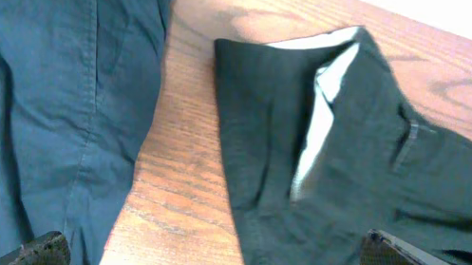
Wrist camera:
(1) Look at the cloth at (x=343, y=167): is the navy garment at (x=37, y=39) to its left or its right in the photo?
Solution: left
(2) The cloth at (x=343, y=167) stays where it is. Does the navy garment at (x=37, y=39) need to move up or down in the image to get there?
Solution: down
